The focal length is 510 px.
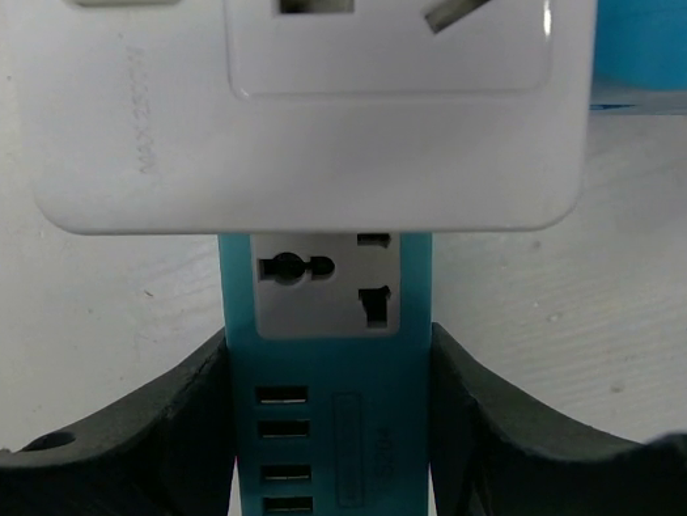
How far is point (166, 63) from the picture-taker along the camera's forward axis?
7.2 centimetres

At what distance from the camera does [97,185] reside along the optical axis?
0.250 ft

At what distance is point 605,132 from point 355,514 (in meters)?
0.123

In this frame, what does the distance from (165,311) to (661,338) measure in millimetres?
160

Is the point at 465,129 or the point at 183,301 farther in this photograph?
the point at 183,301

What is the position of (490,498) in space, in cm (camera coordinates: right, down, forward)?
(2.3, 3.8, 8.0)

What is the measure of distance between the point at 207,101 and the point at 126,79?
0.48 inches

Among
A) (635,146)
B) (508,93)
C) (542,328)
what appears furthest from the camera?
(542,328)

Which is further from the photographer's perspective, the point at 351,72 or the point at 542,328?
the point at 542,328

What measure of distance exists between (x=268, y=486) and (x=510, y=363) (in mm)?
86

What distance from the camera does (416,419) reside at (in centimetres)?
12.3

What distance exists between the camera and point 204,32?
0.071 meters

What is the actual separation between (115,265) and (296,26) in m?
0.116

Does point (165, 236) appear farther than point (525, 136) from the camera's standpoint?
Yes

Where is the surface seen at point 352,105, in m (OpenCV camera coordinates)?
(0.001, -0.021, 0.071)

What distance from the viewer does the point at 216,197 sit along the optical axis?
75mm

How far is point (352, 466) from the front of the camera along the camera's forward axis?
12.5 cm

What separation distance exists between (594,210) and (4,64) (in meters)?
0.173

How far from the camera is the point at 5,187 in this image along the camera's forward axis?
6.07 inches

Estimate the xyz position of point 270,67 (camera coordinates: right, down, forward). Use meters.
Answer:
(-0.010, -0.027, 0.071)

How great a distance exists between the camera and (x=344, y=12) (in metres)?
0.072

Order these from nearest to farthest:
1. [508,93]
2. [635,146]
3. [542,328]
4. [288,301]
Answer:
1. [508,93]
2. [288,301]
3. [635,146]
4. [542,328]

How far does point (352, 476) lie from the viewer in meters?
0.126
